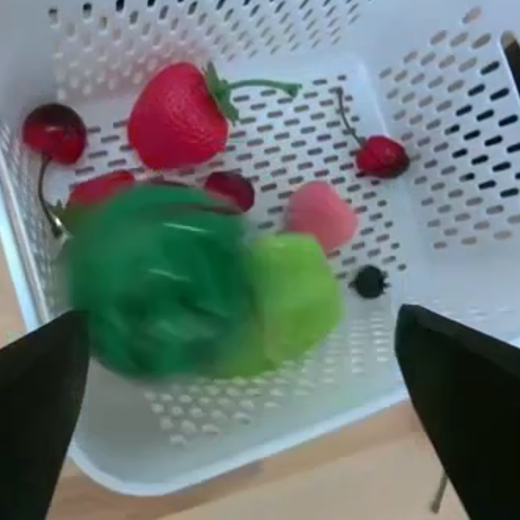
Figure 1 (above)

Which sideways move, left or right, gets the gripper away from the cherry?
right
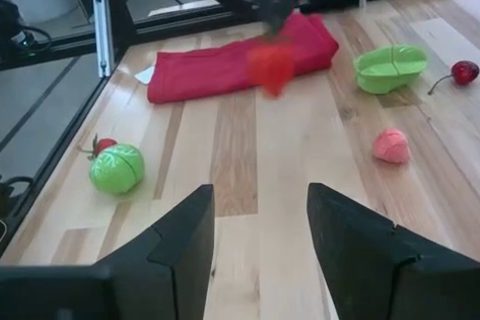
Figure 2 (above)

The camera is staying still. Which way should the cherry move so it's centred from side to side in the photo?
left
